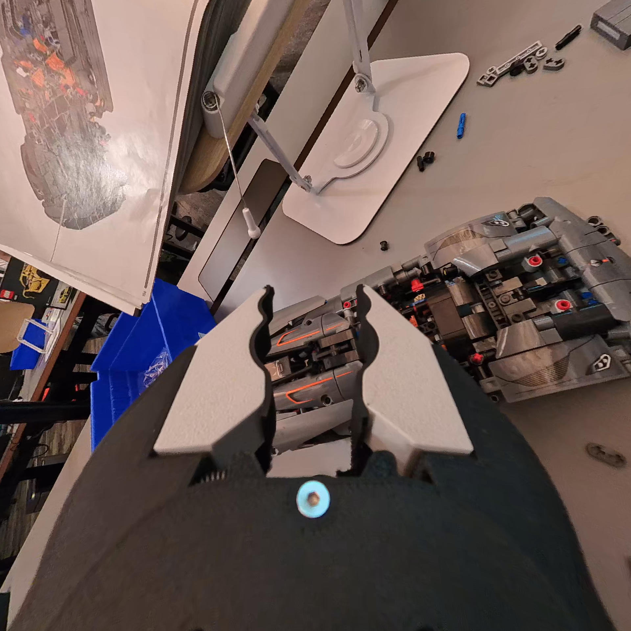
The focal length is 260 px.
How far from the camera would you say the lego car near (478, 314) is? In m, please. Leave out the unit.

0.174

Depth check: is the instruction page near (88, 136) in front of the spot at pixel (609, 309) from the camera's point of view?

nope

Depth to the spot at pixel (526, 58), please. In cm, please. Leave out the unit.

23.1

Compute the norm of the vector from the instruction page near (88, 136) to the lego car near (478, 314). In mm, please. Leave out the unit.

297

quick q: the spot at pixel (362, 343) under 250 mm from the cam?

yep

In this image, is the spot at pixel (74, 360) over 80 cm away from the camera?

yep

